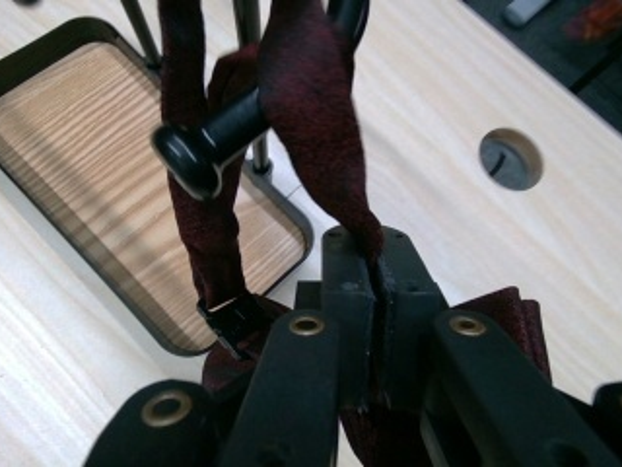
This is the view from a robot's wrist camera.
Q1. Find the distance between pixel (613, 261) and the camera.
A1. about 28.2 centimetres

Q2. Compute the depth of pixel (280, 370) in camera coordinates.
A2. about 6.2 centimetres

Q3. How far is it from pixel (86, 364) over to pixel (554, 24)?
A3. about 127.3 centimetres

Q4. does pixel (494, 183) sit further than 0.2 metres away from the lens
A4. yes

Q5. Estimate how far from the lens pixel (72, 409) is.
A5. about 22.1 centimetres

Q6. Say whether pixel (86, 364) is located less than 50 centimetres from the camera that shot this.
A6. yes

